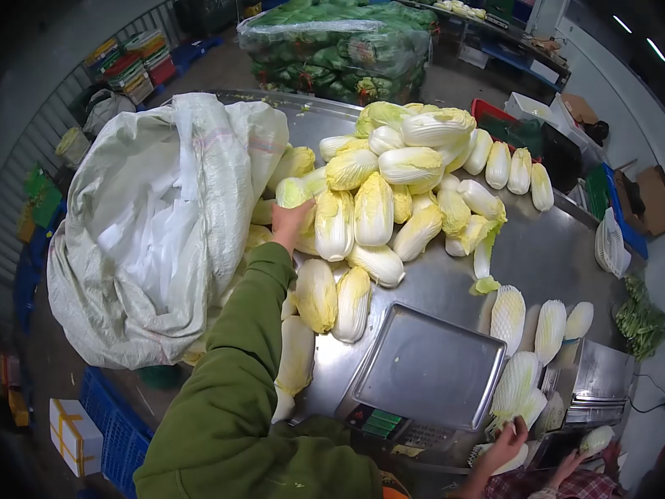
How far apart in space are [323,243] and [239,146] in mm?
292

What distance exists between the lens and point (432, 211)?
613 mm

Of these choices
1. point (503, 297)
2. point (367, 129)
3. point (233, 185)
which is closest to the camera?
point (233, 185)

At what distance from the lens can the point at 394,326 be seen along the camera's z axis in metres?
0.541

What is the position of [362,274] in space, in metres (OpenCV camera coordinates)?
(0.073, 0.063, 0.630)

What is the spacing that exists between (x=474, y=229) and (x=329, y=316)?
46.8 cm

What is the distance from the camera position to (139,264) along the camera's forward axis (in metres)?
0.509

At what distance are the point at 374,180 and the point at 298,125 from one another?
0.504 m

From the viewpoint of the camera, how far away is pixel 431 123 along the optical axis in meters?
0.532

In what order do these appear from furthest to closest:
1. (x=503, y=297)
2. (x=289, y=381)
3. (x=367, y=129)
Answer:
(x=367, y=129) > (x=503, y=297) > (x=289, y=381)

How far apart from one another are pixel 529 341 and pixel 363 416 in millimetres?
562

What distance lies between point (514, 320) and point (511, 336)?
4.8 cm

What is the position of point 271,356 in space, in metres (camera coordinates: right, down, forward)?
(-0.083, 0.144, 0.316)

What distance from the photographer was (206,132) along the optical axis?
478 millimetres

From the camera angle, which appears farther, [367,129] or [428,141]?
[367,129]

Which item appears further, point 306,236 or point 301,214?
point 306,236

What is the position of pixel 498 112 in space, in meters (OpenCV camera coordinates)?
(1.168, -0.961, 1.315)

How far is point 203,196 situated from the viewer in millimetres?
475

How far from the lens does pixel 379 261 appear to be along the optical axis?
630mm

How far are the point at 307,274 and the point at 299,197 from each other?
0.613 feet

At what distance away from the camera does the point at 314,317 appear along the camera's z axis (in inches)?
22.03

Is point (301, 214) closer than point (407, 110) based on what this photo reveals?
Yes

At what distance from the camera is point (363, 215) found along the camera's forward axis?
0.598 m
